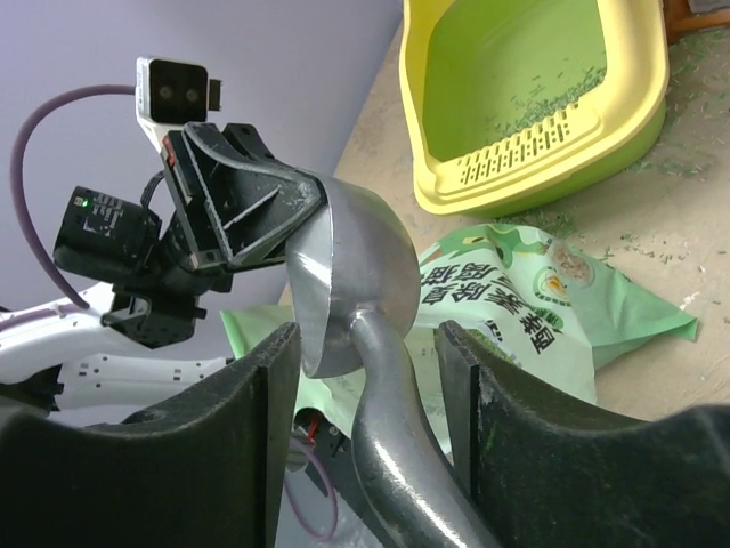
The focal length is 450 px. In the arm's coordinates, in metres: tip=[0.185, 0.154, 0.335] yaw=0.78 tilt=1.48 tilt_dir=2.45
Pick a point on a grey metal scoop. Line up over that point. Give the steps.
Grey metal scoop: pixel (350, 262)
Where the gripper would land: (684, 449)
Gap right in the picture ≈ -0.038 m
Gap up in the picture ≈ 0.056 m
Picture right, in the arm's axes = (cos(yaw), sin(yaw)) = (cos(0.78), sin(0.78)) = (0.711, 0.703)
Picture up, in the arm's axes = (-sin(yaw), cos(yaw)) = (-0.703, 0.711)
Move = gap right · picture right + gap up · picture up = -0.038 · (0.711, 0.703) + 0.056 · (-0.703, 0.711) = (-0.066, 0.013) m
New position = tip + move = (0.185, 0.154) + (-0.066, 0.013) = (0.119, 0.167) m
Distance to move = √((-0.066)² + 0.013²) = 0.067 m
Lined up to begin with (within 0.02 m)? 0.067 ≥ 0.02, so no
